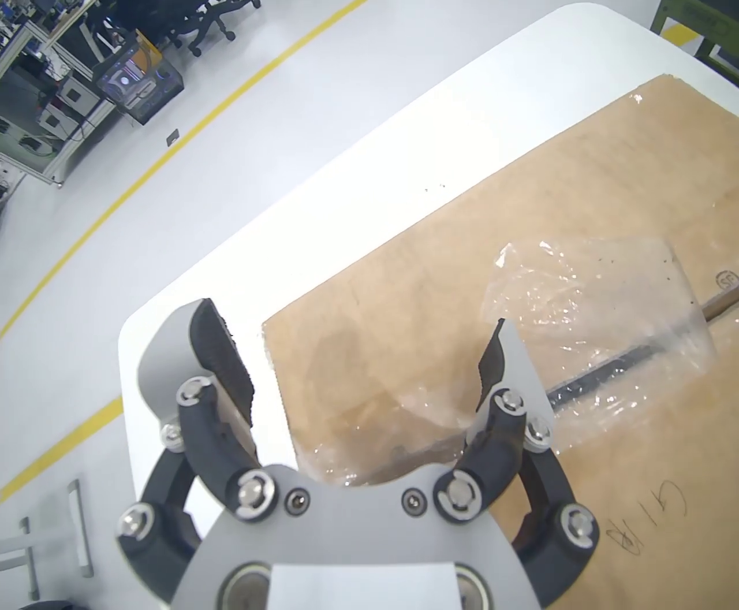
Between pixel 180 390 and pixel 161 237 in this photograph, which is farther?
pixel 161 237

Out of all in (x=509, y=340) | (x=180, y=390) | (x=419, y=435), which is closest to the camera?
(x=180, y=390)

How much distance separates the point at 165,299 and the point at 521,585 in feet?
1.95

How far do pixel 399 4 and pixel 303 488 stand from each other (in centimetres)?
215.4

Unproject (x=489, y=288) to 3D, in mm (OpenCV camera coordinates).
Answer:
(71, -10, 149)

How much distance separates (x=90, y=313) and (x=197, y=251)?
0.92m

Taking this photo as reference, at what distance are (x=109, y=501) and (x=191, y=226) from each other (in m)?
1.43

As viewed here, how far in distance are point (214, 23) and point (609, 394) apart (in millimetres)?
3309

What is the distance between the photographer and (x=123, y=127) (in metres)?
2.15

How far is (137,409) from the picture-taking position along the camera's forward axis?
0.45m

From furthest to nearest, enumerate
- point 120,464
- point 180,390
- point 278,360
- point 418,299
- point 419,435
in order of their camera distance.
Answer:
point 120,464
point 278,360
point 418,299
point 419,435
point 180,390

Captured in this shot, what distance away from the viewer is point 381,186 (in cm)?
38.9

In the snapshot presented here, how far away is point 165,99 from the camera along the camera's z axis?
1.95m

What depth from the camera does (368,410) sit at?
0.15 metres

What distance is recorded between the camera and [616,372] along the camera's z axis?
0.12 m

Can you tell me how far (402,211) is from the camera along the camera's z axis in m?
0.37

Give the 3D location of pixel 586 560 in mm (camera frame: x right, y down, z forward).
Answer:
(53, 59, 57)

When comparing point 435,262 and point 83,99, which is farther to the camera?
point 83,99

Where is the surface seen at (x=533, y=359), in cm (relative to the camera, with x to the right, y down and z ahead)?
(8.4, 2.5, 13.0)

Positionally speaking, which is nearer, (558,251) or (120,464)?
(558,251)

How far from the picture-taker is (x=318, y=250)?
0.40m

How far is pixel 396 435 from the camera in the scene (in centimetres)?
14.4

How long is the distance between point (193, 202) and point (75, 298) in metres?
1.13
